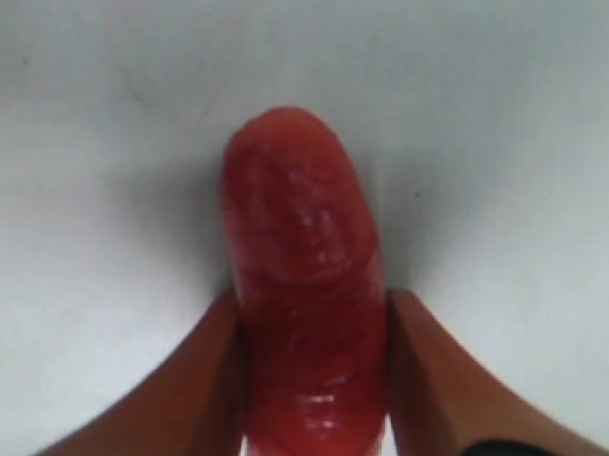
**Question:** How far into the scene is point x=80, y=387, counting from the camera? Report lengths in centimetres. Roughly is fine. Tell me briefly.
**Answer:** Estimated at 13 cm.

**Question:** Compute the depth of point x=584, y=235 in camera coordinates. Report lengths in centimetres. Roughly is fine. Tell me briefly.
**Answer:** Maybe 13 cm.

**Question:** From this vantage point, how far off is point x=69, y=85? Report lengths in centimetres. Roughly is fine. Answer in a sentence.
**Answer:** I'd say 11 cm.

**Question:** how far apart point x=131, y=306 and point x=228, y=274
Report lengths in centimetres. Roughly is fine. Answer in a sentence.
**Answer:** The distance is about 2 cm.

**Question:** What distance is point x=12, y=88 from the camera at? Report lengths in centimetres. Roughly is fine. Answer in a sentence.
**Answer:** I'd estimate 10 cm.

**Question:** the depth at point x=131, y=306? Report lengths in centimetres. Roughly is fine. Answer in a sentence.
**Answer:** I'd say 12 cm.

